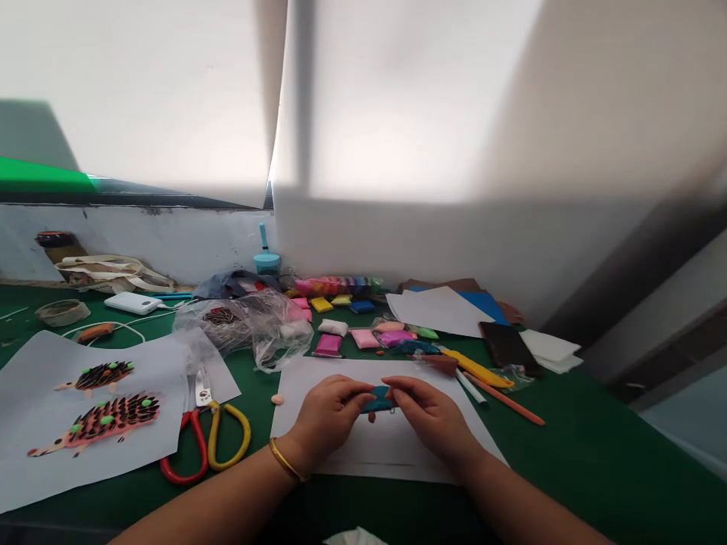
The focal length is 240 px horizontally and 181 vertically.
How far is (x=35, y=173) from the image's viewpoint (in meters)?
0.449

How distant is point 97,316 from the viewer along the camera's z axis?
1.657 feet

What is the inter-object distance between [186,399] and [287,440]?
211 millimetres

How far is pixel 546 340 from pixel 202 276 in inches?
37.41

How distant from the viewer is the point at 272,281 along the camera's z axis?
1.985 feet

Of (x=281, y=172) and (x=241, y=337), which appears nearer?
(x=241, y=337)

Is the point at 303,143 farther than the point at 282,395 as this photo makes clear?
Yes

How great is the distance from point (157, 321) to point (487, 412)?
752 millimetres

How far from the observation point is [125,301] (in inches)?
21.14

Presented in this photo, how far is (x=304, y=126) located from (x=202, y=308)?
1.835 ft

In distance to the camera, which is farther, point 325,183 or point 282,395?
point 325,183

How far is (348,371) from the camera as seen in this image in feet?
1.537

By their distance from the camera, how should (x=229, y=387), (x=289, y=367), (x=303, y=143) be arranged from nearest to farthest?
(x=229, y=387) < (x=289, y=367) < (x=303, y=143)

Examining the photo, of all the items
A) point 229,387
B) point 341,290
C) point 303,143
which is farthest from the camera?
point 341,290

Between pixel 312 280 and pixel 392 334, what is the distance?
0.275 meters

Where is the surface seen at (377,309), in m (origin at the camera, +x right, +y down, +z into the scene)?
(0.034, 0.135, 0.682)

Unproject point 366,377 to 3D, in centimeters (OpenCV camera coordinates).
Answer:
(0.3, 26.0, 45.5)

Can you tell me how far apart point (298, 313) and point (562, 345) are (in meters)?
0.573

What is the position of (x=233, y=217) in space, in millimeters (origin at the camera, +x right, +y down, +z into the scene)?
(-361, -204, 615)

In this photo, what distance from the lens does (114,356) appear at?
0.361m

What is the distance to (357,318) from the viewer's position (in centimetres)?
63.0

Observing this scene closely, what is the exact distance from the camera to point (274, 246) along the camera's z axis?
0.680m

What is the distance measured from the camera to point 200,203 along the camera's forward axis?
1.894 ft
